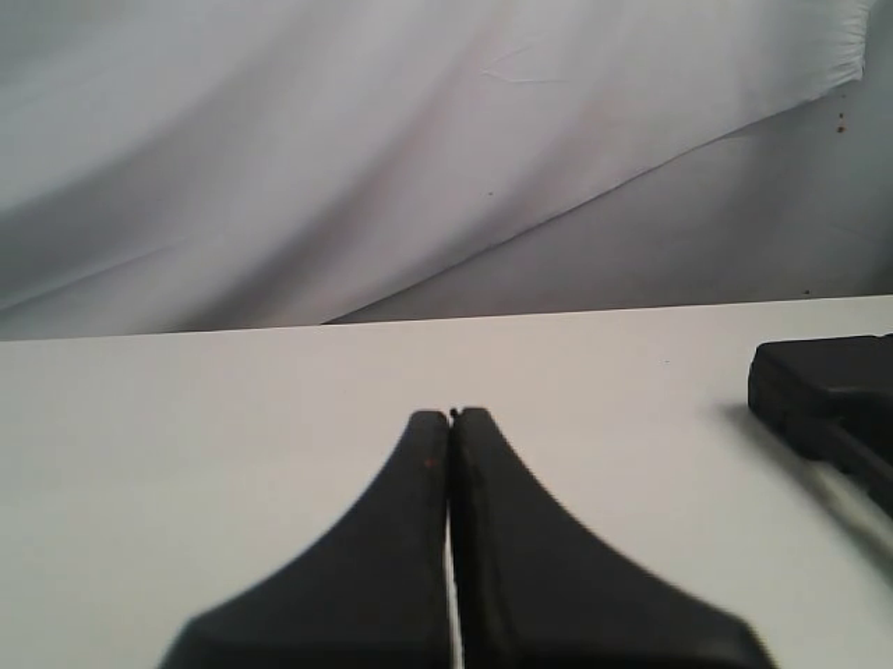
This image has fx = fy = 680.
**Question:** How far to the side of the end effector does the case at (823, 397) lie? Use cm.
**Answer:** Just about 25.3 centimeters to the right.

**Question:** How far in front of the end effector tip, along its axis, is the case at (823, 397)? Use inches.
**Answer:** The case at (823, 397): 12.3 inches.

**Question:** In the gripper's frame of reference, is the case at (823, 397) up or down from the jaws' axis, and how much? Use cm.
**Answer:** You'd move 15.1 centimeters down.

